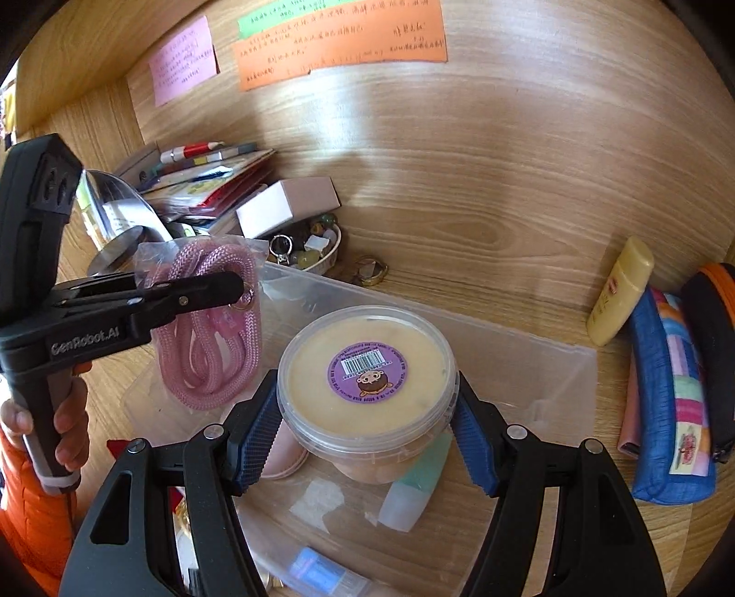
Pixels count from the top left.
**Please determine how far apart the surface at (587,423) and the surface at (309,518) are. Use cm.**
~17.1 cm

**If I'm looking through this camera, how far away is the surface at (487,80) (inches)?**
Roughly 5.7 in from the viewpoint.

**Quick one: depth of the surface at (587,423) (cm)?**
I'd estimate 9.3 cm.

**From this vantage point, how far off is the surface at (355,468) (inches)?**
Close to 3.3 in.

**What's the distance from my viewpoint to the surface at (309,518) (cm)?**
Estimated at 14.4 cm.

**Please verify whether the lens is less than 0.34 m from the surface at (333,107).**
Yes.

